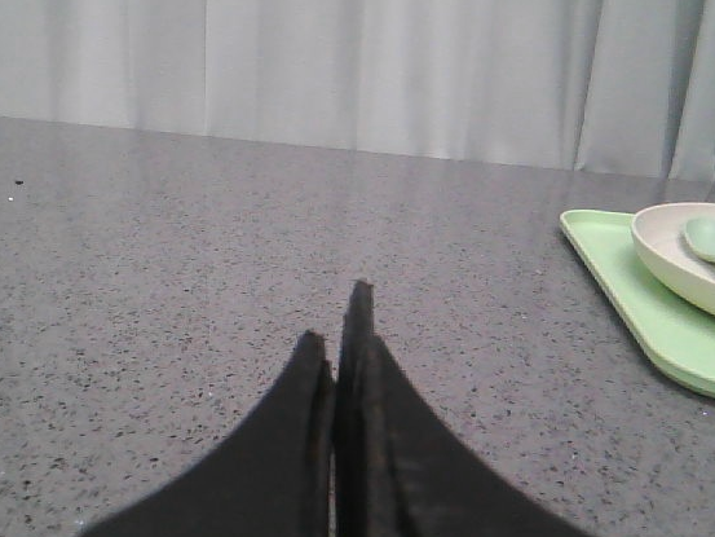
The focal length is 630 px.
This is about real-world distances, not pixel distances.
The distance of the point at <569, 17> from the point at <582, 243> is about 31.7 centimetres.
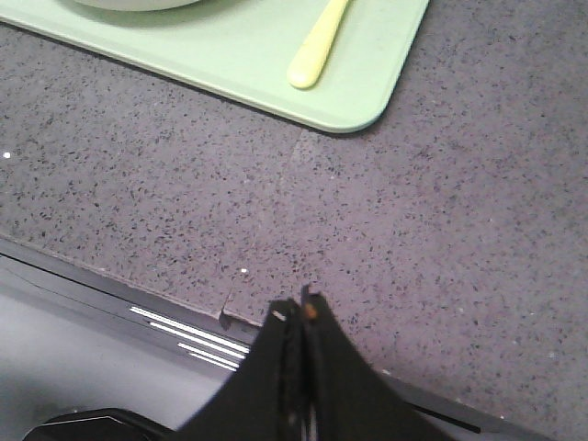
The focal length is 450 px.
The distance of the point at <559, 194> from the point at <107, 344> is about 96.0 centimetres.
